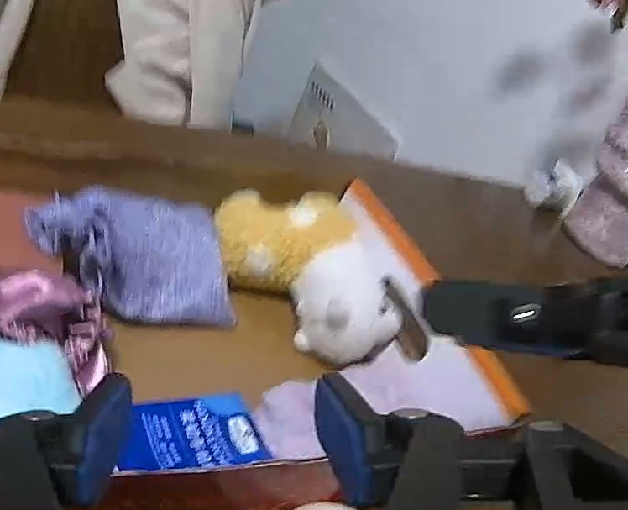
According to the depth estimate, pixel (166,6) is 38 inches from the camera.
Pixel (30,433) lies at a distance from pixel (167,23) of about 39 inches.
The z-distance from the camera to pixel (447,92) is 46 inches.
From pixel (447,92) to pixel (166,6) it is 22 inches.
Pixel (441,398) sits 14 inches from the camera.
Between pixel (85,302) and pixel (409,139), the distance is 41 inches.
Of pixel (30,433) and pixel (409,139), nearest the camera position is pixel (30,433).
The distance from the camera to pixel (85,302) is 11 inches.
